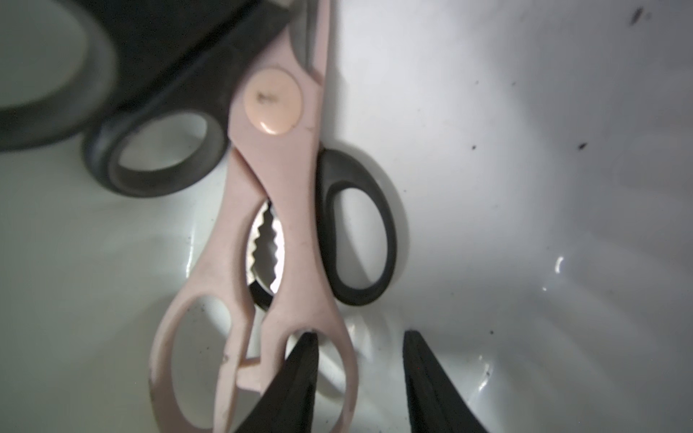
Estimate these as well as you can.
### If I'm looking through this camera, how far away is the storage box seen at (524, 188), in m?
Maybe 0.081 m.

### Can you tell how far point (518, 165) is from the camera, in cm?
It's roughly 8.0 cm from the lens.

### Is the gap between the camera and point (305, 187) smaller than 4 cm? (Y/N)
N

